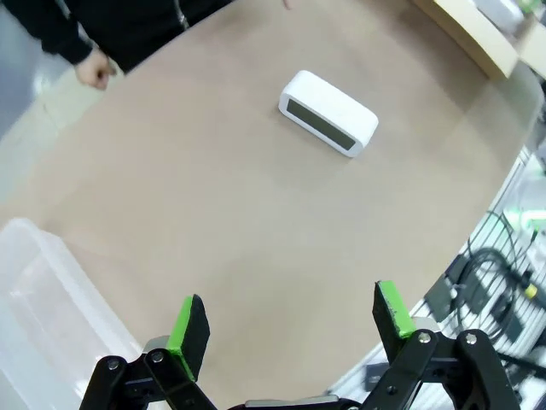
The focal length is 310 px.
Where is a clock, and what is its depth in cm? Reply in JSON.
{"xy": [328, 114], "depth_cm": 38.8}
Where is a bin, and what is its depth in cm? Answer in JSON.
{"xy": [43, 316], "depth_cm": 38.9}
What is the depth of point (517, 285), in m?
0.590
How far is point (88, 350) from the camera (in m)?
0.390
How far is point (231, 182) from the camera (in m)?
0.439
